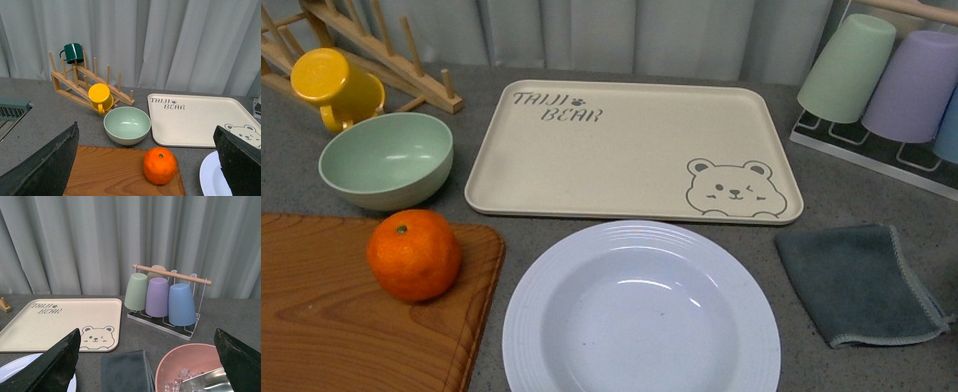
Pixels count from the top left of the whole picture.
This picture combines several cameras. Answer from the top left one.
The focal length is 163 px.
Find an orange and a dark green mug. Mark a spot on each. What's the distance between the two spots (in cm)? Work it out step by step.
Orange: pixel (160, 165), depth ≈ 33.2 cm
Dark green mug: pixel (73, 53), depth ≈ 65.1 cm
Offset in the image plane ≈ 43.4 cm
Depth offset = 65.1 − 33.2 = 31.9 cm
Distance = √(offset in the image plane² + depth offset²) = √(43.4² + 31.9²) = 53.9 cm
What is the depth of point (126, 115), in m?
0.520
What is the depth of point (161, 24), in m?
0.593
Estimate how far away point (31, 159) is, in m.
0.068
